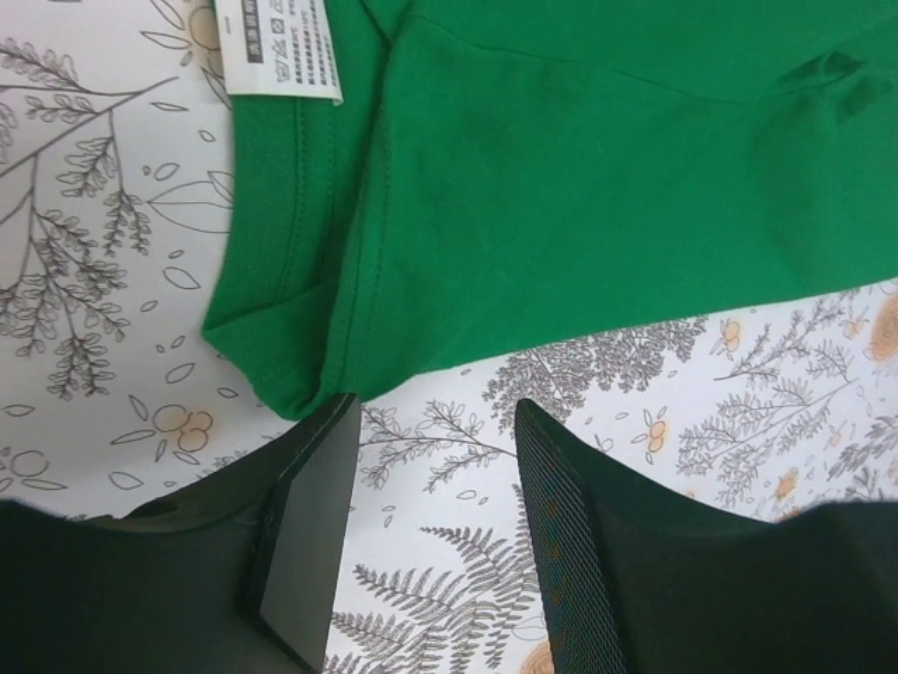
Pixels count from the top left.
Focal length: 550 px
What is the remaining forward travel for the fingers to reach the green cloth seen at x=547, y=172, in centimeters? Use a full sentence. Only counting the approach direction, the green cloth seen at x=547, y=172 is forward of the fingertip plane by 7.0 cm.
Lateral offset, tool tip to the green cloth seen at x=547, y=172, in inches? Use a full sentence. The side-to-side move that centers the gripper on the green cloth seen at x=547, y=172 is 1.4 in right.
